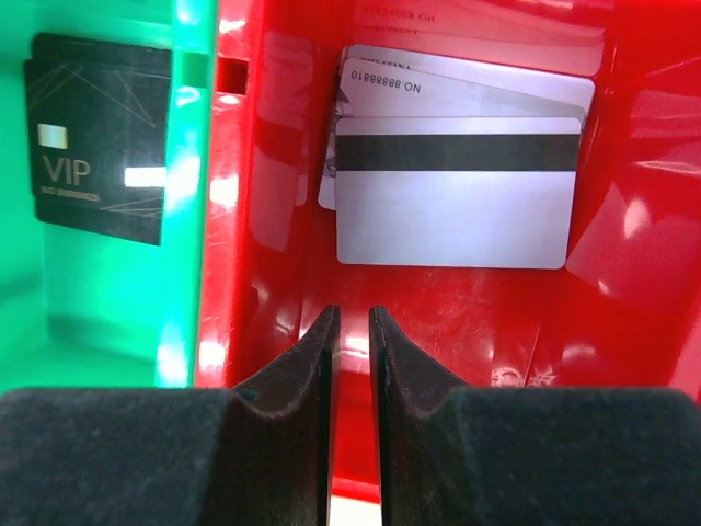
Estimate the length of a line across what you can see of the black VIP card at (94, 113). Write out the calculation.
True span ≈ 7.4 cm
Endpoints: (88, 230), (99, 42)
Span in the image = √((99 - 88)² + (230 - 42)²) = 188 px
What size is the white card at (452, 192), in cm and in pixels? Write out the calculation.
True span ≈ 8.5 cm
Endpoints: (337, 192), (573, 192)
Span in the image = 573 - 337 = 236 px
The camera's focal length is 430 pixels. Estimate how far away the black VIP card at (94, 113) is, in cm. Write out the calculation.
Distance = focal length · true span / span in the image = 430 · 7.4 / 188 = 16.9 cm
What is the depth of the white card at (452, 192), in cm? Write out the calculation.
Distance = focal length · true span / span in the image = 430 · 8.5 / 236 = 15.5 cm
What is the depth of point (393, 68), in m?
0.150
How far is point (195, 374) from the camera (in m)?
0.107
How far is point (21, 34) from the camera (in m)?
0.157
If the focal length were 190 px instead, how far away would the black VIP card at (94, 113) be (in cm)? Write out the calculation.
Distance = focal length · true span / span in the image = 190 · 7.4 / 188 = 7.5 cm
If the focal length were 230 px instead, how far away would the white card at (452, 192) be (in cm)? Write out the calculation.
Distance = focal length · true span / span in the image = 230 · 8.5 / 236 = 8.3 cm
